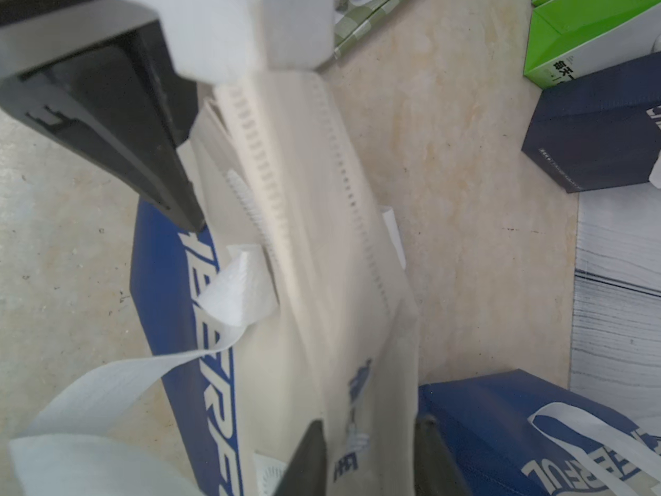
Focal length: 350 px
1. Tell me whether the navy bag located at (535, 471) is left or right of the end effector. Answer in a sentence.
Horizontally, the navy bag located at (535, 471) is offset from the gripper to the right.
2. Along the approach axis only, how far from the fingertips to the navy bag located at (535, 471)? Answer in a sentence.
To be level with the navy bag located at (535, 471), the gripper must still advance 11 centimetres.
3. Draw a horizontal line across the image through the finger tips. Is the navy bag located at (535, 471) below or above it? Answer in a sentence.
The navy bag located at (535, 471) appears below the finger tips in the image.
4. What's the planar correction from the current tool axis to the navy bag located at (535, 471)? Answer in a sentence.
To center the navy bag located at (535, 471) on the tool axis, the gripper moves 13 centimetres to the right and 20 centimetres down.
